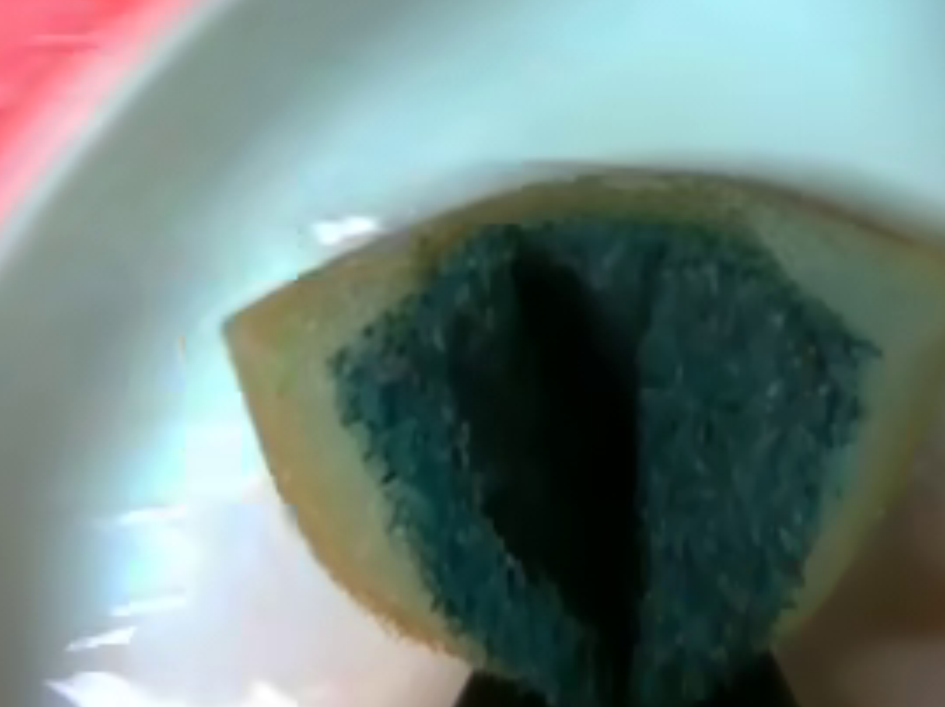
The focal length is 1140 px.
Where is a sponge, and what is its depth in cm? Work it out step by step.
Location: (589, 393)
Endpoints: (341, 584), (934, 405)
Size in the image = √((934 − 341)² + (584 − 405)²) = 619 px
True size ≈ 5.0 cm
Distance from the camera = focal length × true size / size in the image = 1140 × 5.0 / 619 = 9.2 cm
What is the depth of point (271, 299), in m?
0.089
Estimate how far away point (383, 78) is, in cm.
8.9
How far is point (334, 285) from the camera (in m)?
0.087
